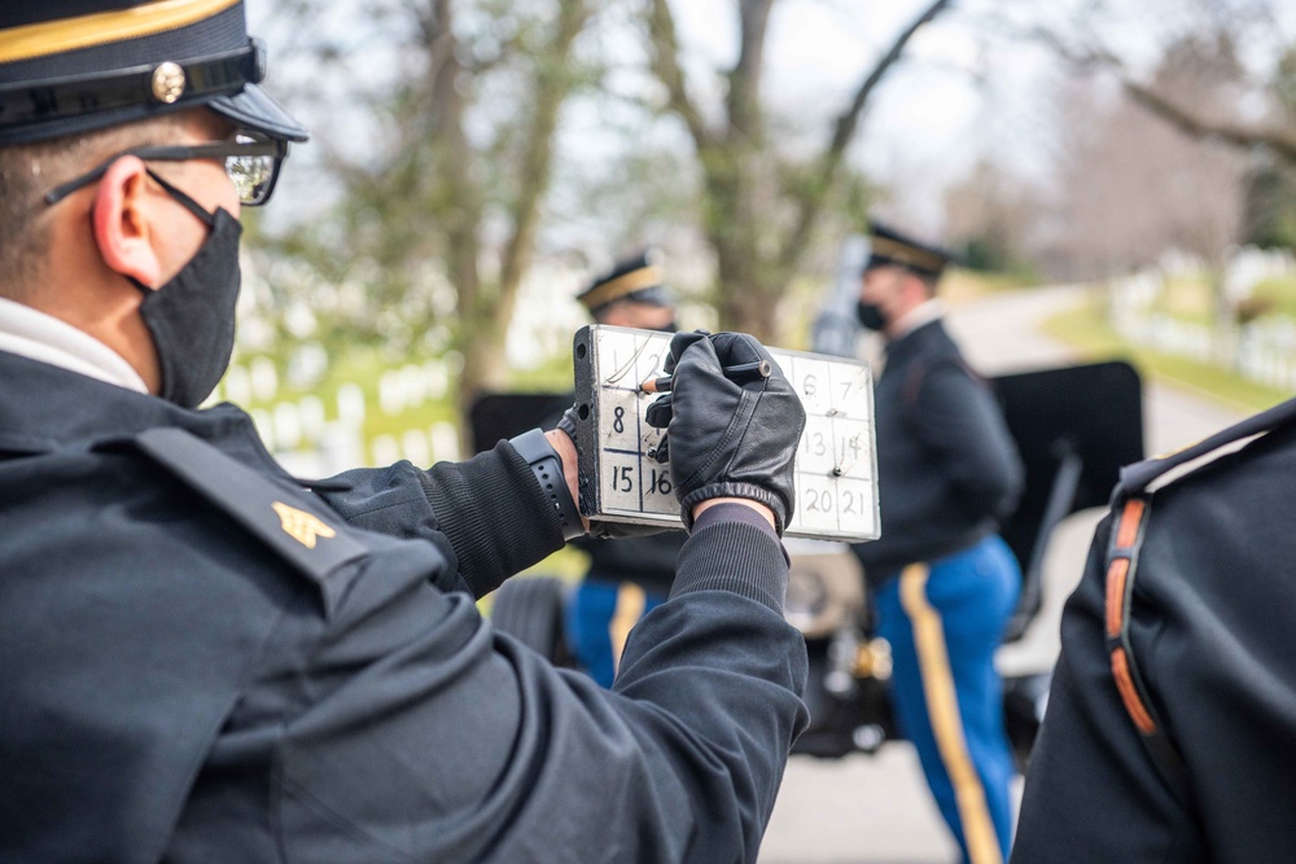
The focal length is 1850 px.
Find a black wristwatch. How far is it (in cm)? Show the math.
Position in the image: (550, 478)
Opposite edges: (526, 433), (578, 536)
Apparent span = √((578 − 526)² + (536 − 433)²) = 115 px
Actual span ≈ 8.2 cm
Distance from the camera = focal length × actual span / apparent span = 1850 × 8.2 / 115 = 131.9 cm
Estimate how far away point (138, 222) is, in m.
1.065
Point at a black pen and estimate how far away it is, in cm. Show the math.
Position in the image: (729, 373)
Opposite edges: (639, 387), (770, 368)
Apparent span = √((770 − 639)² + (387 − 368)²) = 132 px
Actual span ≈ 8.8 cm
Distance from the camera = focal length × actual span / apparent span = 1850 × 8.8 / 132 = 123.3 cm
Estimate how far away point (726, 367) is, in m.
1.236
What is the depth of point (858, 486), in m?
1.378
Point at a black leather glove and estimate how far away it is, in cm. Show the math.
Position in the image: (730, 424)
Opposite edges: (699, 333), (779, 533)
Apparent span = √((779 − 699)² + (533 − 333)²) = 215 px
Actual span ≈ 14.1 cm
Distance from the camera = focal length × actual span / apparent span = 1850 × 14.1 / 215 = 121.3 cm
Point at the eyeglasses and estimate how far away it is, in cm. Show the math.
Position in the image: (237, 158)
Opposite edges: (46, 194), (281, 161)
Apparent span = √((281 − 46)² + (194 − 161)²) = 237 px
Actual span ≈ 14.8 cm
Distance from the camera = focal length × actual span / apparent span = 1850 × 14.8 / 237 = 115.5 cm
